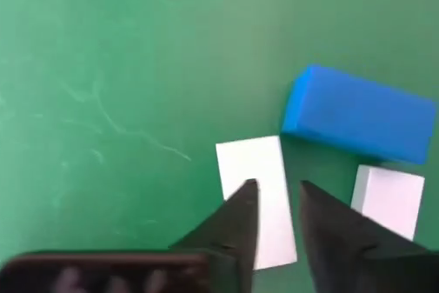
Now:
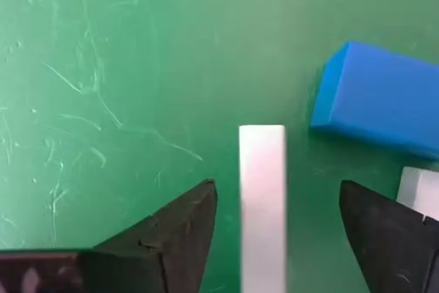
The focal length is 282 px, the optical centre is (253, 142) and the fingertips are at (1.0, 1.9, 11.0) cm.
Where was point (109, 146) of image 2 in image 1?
[107, 147]
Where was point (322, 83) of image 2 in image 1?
[291, 96]
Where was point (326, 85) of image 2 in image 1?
[294, 98]
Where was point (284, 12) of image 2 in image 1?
[260, 36]
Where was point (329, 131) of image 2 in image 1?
[297, 136]
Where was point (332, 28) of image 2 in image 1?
[300, 50]
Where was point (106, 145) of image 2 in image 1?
[104, 146]
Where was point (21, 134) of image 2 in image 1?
[27, 137]
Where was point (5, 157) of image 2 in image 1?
[11, 157]
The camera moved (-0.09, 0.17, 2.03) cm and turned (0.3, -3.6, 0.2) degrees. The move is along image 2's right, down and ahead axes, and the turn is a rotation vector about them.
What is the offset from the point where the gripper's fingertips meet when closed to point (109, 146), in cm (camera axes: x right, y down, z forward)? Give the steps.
In image 1: (107, 147)
Lens distortion: small
With the camera's turn undone = (107, 147) rotated by (-0.3, 3.6, -0.2) degrees = (129, 149)
Parallax in x = 129 - 109 = 20 px
Pixels from centre = 129 - 253 = -124 px
Depth = (focal length * move right - pixels from centre * move ahead) / parallax = (282 * (-0.09) - (-124) * 2.03) / 20 = (-25.38 - (-251.72)) / 20 = 226.34 / 20 = 11.3 cm
Right of the camera = (x - centre x) * depth / focal length = (109 - 253) * 11.3 / 282 = -5.8 cm
Down from the camera = (y - centre y) * depth / focal length = (146 - 142) * 11.3 / 282 = 0.2 cm
From the fingertips = (right, down, depth) - fingertips = (-5.8, 0.2, 11.3) - (1.0, 1.9, 11.0) = (-6.8, -1.7, 0.3) cm
Would closing now pinch that exact spot? no
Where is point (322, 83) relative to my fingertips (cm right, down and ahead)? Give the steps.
In image 1: (291, 96)
Lens distortion: small
With the camera's turn undone = (291, 96) rotated by (-0.3, 3.6, -0.2) degrees = (309, 97)
Parallax in y = 97 - 83 = 14 px
Pixels from centre = 97 - 142 = -45 px
Depth = (focal length * move down - pixels from centre * move ahead) / parallax = (282 * 0.17 - (-45) * 2.03) / 14 = (47.94 - (-91.35)) / 14 = 139.29 / 14 = 9.9 cm
Right of the camera = (x - centre x) * depth / focal length = (322 - 253) * 9.9 / 282 = 2.4 cm
Down from the camera = (y - centre y) * depth / focal length = (83 - 142) * 9.9 / 282 = -2.1 cm
From the fingertips = (right, down, depth) - fingertips = (2.4, -2.1, 9.9) - (1.0, 1.9, 11.0) = (1.4, -4.0, -1.1) cm
Would closing now pinch that exact spot? no
